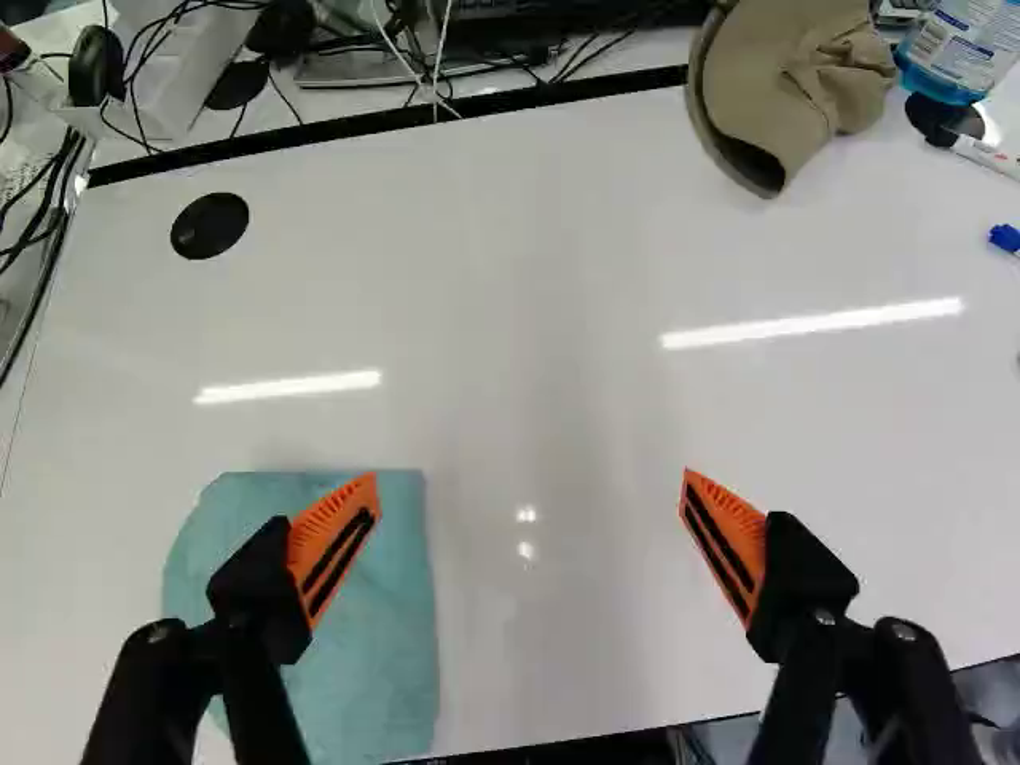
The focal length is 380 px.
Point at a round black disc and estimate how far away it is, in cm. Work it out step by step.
Position in the image: (209, 228)
Endpoints: (171, 245), (248, 206)
Apparent size = √((248 - 171)² + (245 - 206)²) = 86 px
Actual size ≈ 9.3 cm
Distance from the camera = focal length × actual size / apparent size = 380 × 9.3 / 86 = 41.1 cm
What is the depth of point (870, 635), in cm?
10.3
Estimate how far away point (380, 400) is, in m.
0.343
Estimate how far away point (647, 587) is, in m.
0.285
